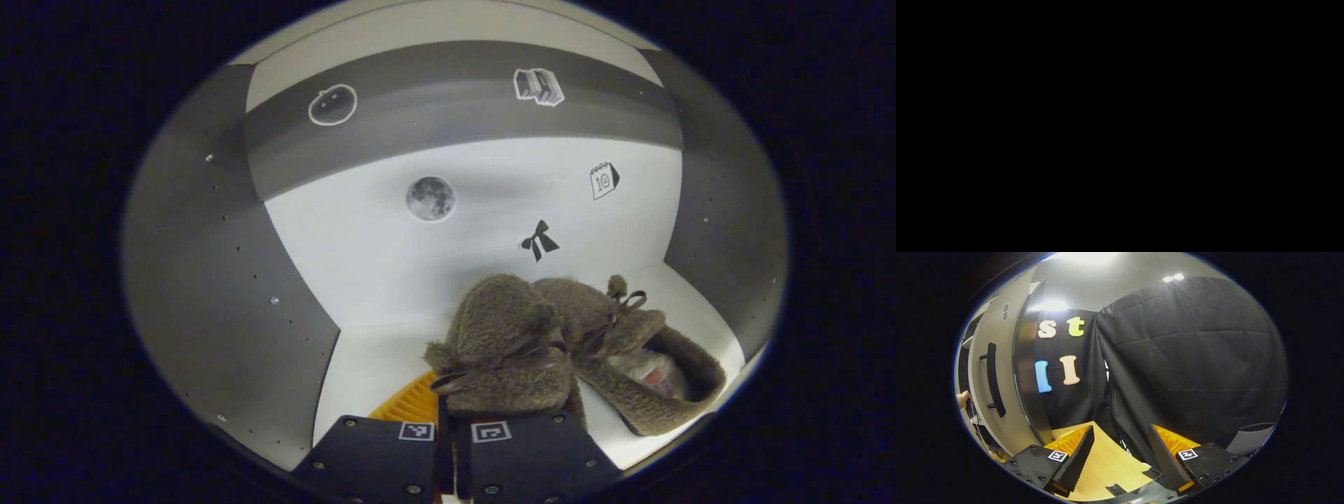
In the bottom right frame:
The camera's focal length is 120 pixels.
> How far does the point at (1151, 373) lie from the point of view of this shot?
Its depth is about 26.7 inches.
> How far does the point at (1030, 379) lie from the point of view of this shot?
Its depth is about 14.9 inches.
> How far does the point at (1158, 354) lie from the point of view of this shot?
Its depth is about 24.3 inches.
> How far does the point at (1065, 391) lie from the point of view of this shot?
Its depth is about 35.7 inches.
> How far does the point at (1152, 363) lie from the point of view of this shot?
Its depth is about 25.8 inches.
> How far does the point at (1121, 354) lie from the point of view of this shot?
Its depth is about 32.8 inches.
